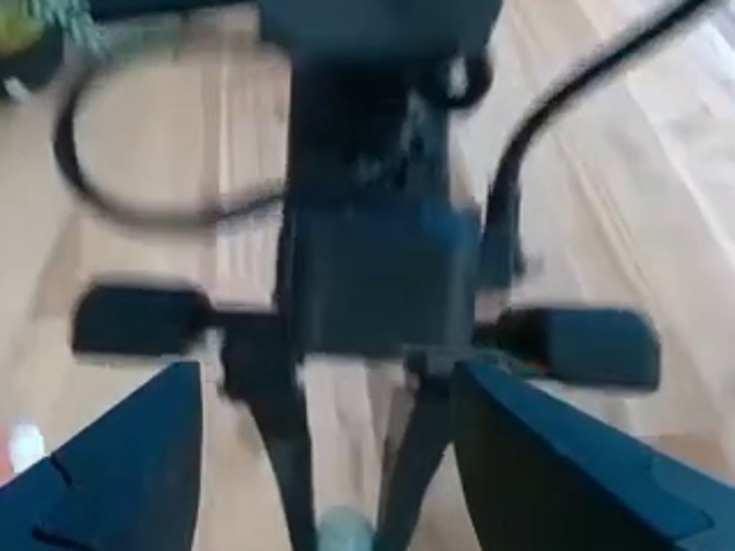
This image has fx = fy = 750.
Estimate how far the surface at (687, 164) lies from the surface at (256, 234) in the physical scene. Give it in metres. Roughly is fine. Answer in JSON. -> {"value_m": 0.29}
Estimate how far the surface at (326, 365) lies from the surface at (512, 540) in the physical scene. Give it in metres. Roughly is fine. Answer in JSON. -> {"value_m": 0.35}
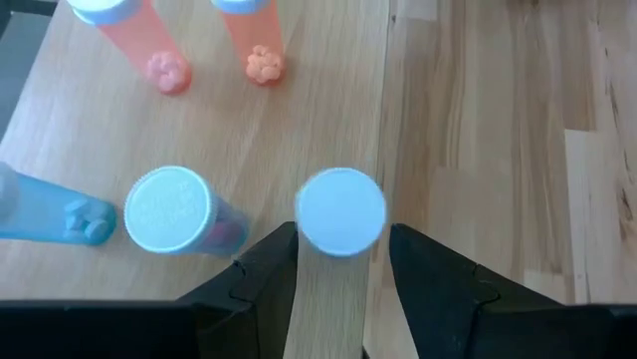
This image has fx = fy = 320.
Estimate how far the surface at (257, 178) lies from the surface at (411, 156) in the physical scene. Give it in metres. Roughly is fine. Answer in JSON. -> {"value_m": 0.20}
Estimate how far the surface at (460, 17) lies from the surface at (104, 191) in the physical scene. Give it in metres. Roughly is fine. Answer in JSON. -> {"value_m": 0.38}
